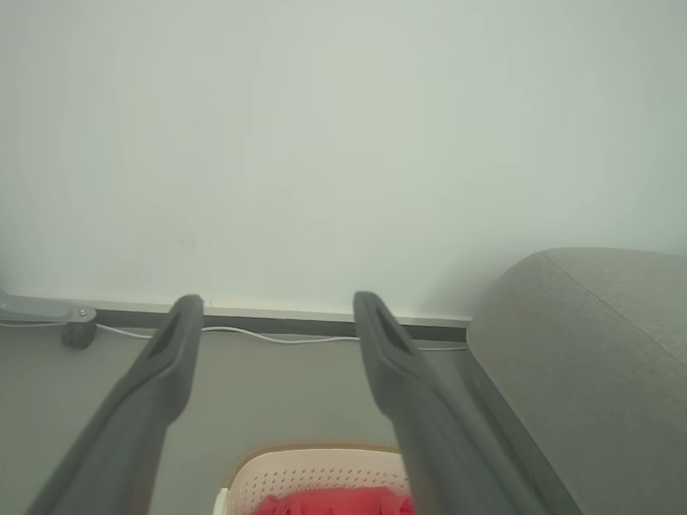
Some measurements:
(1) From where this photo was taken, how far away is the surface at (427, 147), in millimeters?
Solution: Around 692 millimeters.
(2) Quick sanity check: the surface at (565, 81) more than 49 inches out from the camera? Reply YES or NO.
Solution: NO
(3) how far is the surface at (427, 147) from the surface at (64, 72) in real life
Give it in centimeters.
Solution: 59.2 centimeters or so.
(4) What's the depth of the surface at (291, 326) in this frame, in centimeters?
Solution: The surface at (291, 326) sits about 83.9 centimeters away.
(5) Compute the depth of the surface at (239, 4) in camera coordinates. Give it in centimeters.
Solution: It's about 51.2 centimeters away.
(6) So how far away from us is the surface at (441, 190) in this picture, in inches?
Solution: Around 29.3 inches.
